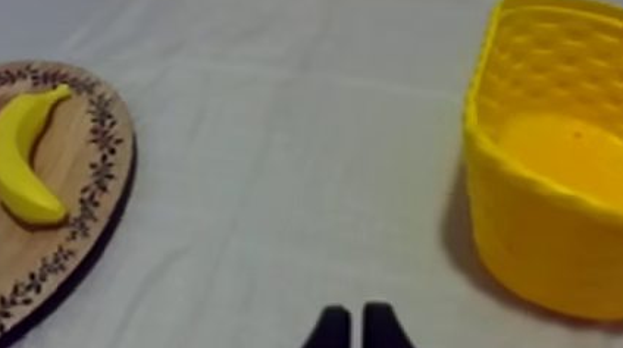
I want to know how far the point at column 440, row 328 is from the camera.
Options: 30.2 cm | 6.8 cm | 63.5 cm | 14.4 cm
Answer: 30.2 cm
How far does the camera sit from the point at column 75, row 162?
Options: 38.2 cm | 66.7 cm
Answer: 38.2 cm
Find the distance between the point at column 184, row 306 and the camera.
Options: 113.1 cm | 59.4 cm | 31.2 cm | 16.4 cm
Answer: 31.2 cm
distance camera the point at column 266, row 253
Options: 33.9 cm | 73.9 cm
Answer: 33.9 cm
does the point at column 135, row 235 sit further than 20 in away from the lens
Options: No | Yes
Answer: No
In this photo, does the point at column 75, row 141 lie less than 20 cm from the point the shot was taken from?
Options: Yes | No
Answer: No
